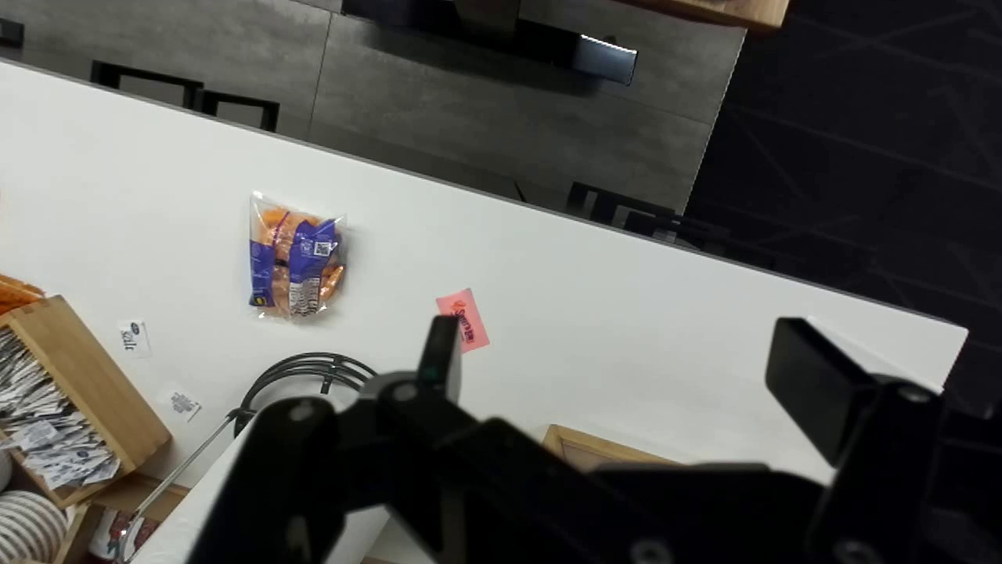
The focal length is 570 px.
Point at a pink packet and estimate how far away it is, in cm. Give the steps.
Pixel: (457, 304)
Edge pixels: (453, 295), (473, 349)
Apparent span = √((473 − 453)² + (349 − 295)²) = 58 px
Real span ≈ 6.0 cm
Distance from the camera = focal length × real span ÷ apparent span = 570 × 6.0 ÷ 58 = 59.0 cm
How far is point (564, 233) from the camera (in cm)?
55.9
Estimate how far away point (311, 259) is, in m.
0.532
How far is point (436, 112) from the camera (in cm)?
134.8
